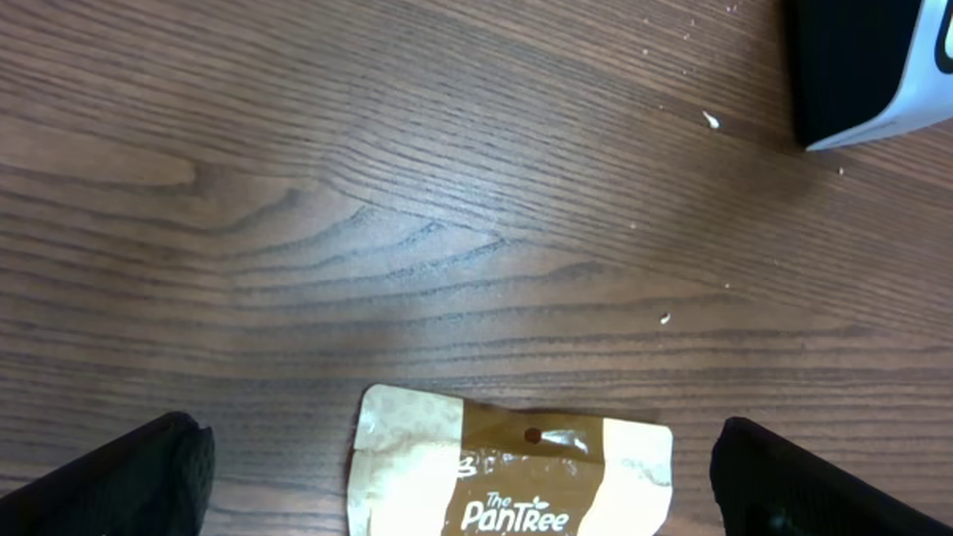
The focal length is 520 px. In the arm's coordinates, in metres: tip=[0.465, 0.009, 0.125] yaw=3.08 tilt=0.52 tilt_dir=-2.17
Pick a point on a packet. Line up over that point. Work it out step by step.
Packet: at (476, 475)
Spot straight below the gripper: (360, 337)
Offset right in the picture ≈ 0.047 m
Offset up in the picture ≈ -0.056 m
Picture right, in the arm's axes = (cos(yaw), sin(yaw)) = (cos(3.08), sin(3.08)) = (-0.998, 0.062)
Picture up, in the arm's axes = (-sin(yaw), cos(yaw)) = (-0.062, -0.998)
Move = offset right · picture right + offset up · picture up = 0.047 · (-0.998, 0.062) + (-0.056) · (-0.062, -0.998) = (-0.043, 0.059) m
Target = tip + move = (0.465, 0.009) + (-0.043, 0.059) = (0.422, 0.068) m
Length of the move = √((-0.043)² + 0.059²) = 0.073 m
Already lined up (within 0.02 m)? 0.073 ≥ 0.02, so no
